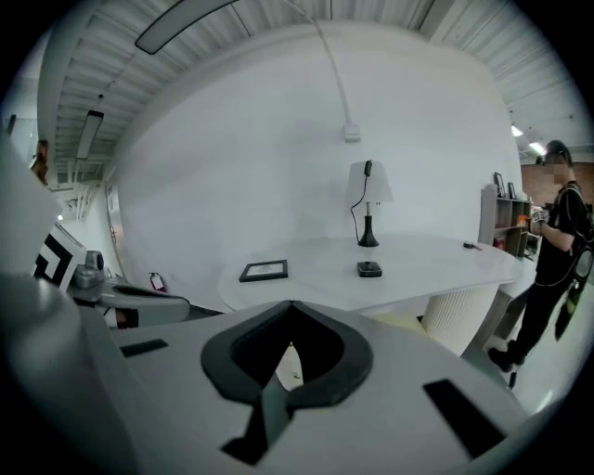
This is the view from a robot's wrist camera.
> Which is at less depth: the spot at pixel [216, 230] or the spot at pixel [410, 216]?
the spot at pixel [410, 216]
> Is the spot at pixel [289, 261] set back farther from the camera than the spot at pixel [317, 154]? (Y/N)
N
> Seen from the camera, which is farther off, the spot at pixel [203, 171] or the spot at pixel [173, 250]?
the spot at pixel [173, 250]
> What distance separates the spot at pixel [167, 280] from the camera in cm?
122.3cm
